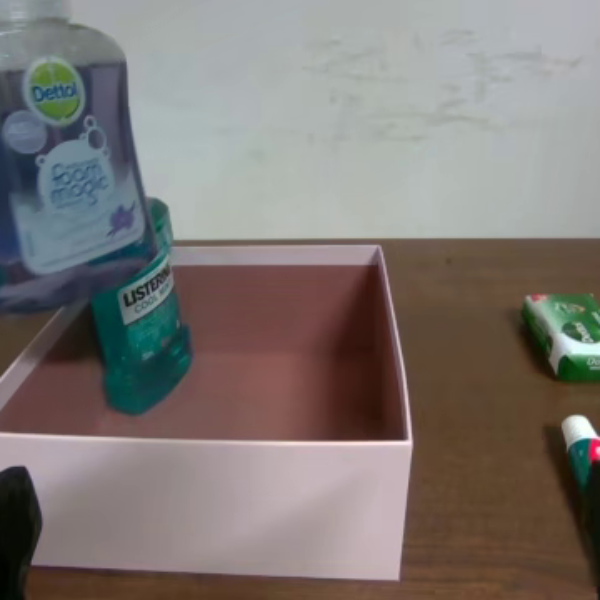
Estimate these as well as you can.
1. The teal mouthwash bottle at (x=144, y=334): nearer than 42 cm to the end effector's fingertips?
yes
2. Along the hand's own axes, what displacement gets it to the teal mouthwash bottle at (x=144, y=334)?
10.0 cm left, 9.5 cm down, 23.6 cm forward
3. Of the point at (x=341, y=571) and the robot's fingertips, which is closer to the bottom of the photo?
the point at (x=341, y=571)
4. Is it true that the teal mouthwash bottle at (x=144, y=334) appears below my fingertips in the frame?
no
